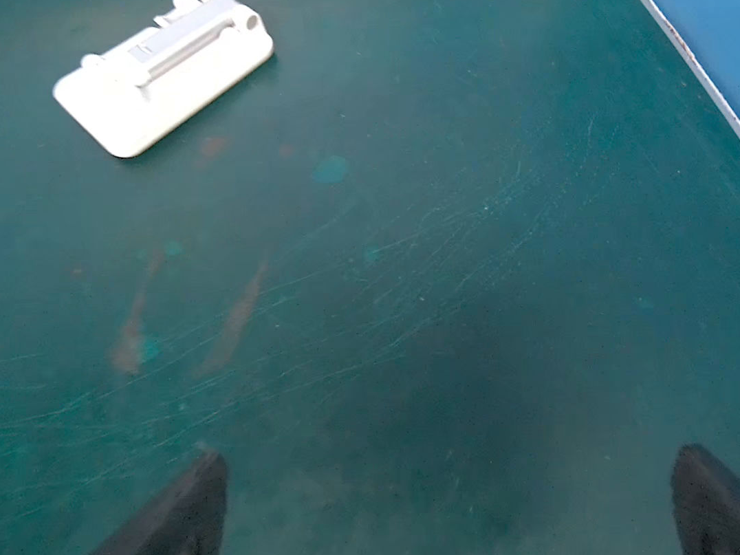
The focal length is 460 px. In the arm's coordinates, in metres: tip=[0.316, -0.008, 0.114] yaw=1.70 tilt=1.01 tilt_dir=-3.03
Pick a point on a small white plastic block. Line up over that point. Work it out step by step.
Small white plastic block: pixel (162, 69)
Spot straight below the gripper: (426, 496)
Error right in the picture ≈ -0.144 m
Error up in the picture ≈ 0.188 m
Picture right, in the arm's axes = (cos(yaw), sin(yaw)) = (cos(1.70), sin(1.70)) = (-0.129, 0.992)
Picture up, in the arm's axes = (-sin(yaw), cos(yaw)) = (-0.992, -0.129)
Move = error right × picture right + error up × picture up = -0.144 × (-0.129, 0.992) + 0.188 × (-0.992, -0.129) = (-0.168, -0.167) m
New position = tip + move = (0.316, -0.008) + (-0.168, -0.167) = (0.148, -0.175) m
Length of the move = √((-0.168)² + (-0.167)²) = 0.237 m
Lined up to begin with (within 0.02 m)? 0.237 ≥ 0.02, so no
